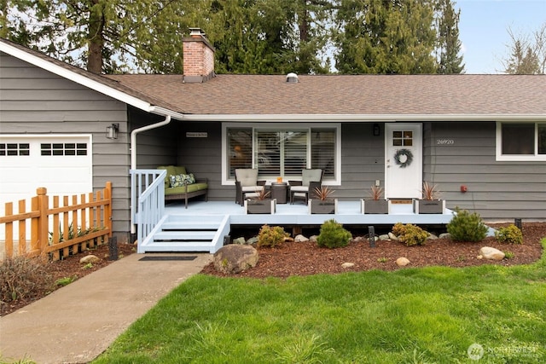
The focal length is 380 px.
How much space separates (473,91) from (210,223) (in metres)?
7.10

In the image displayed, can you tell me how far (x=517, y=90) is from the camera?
9102 millimetres

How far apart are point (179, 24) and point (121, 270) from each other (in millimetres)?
13307

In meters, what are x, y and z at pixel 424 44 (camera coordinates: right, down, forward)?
(7.52, -6.82, 18.75)

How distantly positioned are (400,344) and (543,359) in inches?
35.7

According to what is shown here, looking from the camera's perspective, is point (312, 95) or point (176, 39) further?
point (176, 39)

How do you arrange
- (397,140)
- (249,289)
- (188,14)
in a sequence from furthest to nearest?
1. (188,14)
2. (397,140)
3. (249,289)

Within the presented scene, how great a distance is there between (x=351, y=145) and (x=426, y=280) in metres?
5.01

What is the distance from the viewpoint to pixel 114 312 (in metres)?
3.45

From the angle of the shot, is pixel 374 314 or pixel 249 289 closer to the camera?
pixel 374 314

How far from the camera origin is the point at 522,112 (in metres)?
7.48

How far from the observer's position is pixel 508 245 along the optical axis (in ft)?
18.8

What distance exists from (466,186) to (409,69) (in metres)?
11.8

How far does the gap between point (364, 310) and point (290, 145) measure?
5.98 meters

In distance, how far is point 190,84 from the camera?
9.86 metres

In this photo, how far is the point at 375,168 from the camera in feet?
28.7

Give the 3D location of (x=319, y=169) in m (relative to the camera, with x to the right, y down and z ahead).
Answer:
(1.05, -0.29, 8.53)

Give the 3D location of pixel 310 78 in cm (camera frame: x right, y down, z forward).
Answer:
(107, -301, 1093)

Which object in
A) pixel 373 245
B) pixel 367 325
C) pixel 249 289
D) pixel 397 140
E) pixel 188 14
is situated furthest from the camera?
pixel 188 14

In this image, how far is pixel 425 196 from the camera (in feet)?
23.4

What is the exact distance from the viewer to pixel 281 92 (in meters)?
9.38

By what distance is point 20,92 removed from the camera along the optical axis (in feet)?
21.3

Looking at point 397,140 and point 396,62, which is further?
point 396,62
